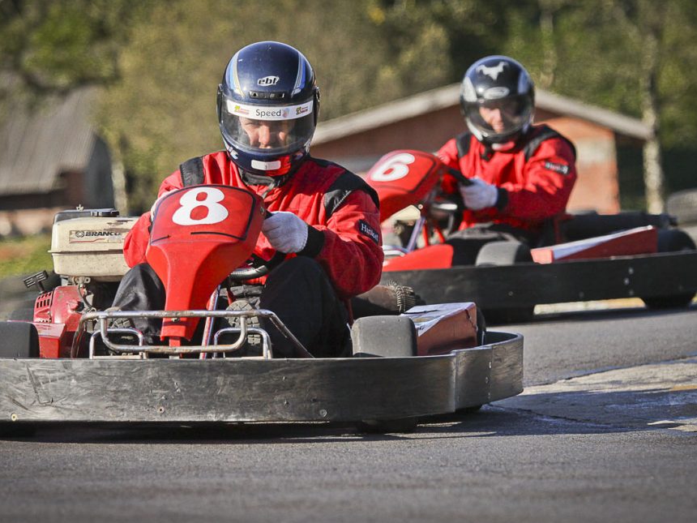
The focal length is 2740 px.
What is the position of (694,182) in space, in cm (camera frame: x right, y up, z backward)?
(764, 174, -6047)

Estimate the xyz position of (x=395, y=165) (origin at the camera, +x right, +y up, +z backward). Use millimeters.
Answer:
(280, 579, -16438)

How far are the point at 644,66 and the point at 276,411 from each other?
48.3 metres

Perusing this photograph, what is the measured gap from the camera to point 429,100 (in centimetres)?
4813

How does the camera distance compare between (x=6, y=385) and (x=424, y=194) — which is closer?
(x=6, y=385)

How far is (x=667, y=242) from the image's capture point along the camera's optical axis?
18718 millimetres

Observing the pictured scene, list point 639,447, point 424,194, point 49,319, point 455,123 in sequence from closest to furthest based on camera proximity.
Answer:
point 639,447
point 49,319
point 424,194
point 455,123

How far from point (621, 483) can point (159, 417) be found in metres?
1.77

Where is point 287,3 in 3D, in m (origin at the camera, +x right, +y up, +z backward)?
(-1.36, 5.72, -60.72)

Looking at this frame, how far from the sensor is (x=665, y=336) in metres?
15.3

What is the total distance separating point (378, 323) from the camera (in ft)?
29.1

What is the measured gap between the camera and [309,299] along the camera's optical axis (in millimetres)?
9094

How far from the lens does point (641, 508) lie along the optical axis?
20.1 ft

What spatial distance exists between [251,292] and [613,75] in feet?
188

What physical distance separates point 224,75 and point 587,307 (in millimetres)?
11837

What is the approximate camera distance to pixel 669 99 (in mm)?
62593

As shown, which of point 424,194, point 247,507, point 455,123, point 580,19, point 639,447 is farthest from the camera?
point 580,19

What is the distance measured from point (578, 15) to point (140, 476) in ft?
185

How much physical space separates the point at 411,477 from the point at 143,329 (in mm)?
2062

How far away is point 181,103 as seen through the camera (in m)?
61.8

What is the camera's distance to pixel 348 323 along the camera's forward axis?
9.79m
